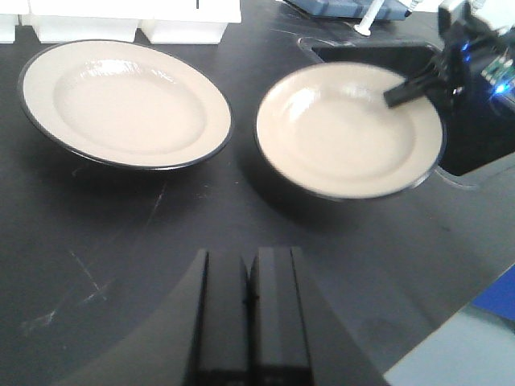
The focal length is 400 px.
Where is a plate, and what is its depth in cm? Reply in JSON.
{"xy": [122, 104], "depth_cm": 44.2}
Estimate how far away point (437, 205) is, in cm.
56.9
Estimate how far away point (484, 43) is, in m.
0.424
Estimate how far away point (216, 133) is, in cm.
44.7
